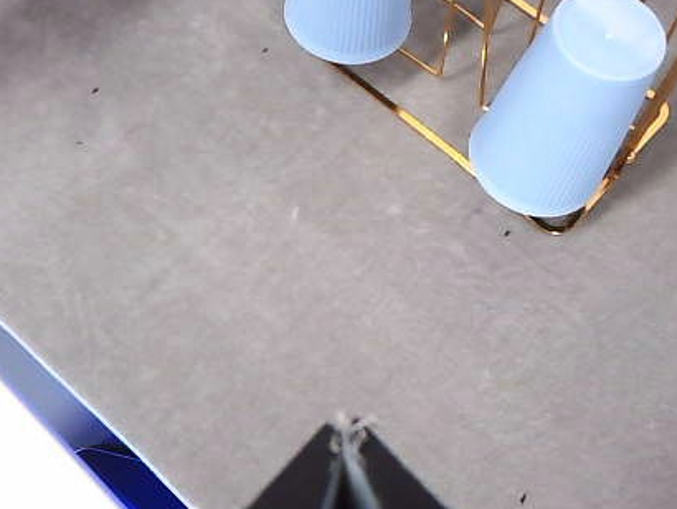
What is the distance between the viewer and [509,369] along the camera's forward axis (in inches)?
17.47

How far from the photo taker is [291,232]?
0.482 m

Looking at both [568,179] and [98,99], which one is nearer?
[568,179]

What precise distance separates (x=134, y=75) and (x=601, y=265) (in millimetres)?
339

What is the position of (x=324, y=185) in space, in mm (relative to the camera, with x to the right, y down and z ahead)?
(-9, -45, 493)

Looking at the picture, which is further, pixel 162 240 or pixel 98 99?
pixel 98 99

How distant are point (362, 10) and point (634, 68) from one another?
160 millimetres

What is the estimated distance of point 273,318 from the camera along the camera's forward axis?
0.460m

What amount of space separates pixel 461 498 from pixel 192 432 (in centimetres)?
16.1

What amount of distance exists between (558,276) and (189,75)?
0.285m

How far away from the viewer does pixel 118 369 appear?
450 mm

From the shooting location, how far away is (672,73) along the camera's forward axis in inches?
15.52

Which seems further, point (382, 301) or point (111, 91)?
point (111, 91)

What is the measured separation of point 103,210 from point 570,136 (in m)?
0.294

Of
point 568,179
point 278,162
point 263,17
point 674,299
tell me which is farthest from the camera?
point 263,17

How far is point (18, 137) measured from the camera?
0.512 m

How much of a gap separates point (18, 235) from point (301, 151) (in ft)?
0.622

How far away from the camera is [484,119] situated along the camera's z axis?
43.4cm

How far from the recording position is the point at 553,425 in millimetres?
430

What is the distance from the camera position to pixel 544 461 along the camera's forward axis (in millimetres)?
422

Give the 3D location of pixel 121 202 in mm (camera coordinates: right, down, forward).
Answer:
(-142, -34, 492)

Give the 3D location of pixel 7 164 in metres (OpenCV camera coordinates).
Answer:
(-0.219, -0.059, 0.504)

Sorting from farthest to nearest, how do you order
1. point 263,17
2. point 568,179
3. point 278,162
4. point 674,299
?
1. point 263,17
2. point 278,162
3. point 674,299
4. point 568,179
